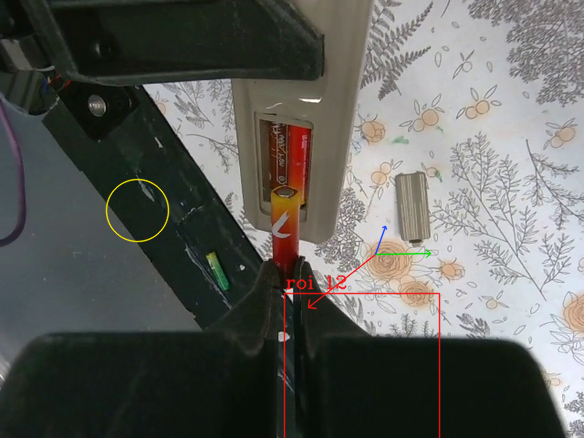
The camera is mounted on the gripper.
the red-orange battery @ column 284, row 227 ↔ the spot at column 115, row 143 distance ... 0.30 m.
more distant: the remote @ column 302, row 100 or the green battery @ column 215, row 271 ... The green battery.
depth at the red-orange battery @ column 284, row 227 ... 0.13 m.
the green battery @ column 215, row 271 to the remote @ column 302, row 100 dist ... 0.28 m.
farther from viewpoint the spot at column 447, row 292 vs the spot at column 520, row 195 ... The spot at column 447, row 292.
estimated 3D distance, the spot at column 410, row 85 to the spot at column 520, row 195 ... 0.12 m.
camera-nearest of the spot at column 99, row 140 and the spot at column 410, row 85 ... The spot at column 410, row 85.
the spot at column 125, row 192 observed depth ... 0.38 m.
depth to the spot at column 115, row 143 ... 0.36 m.
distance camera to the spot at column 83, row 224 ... 0.41 m.
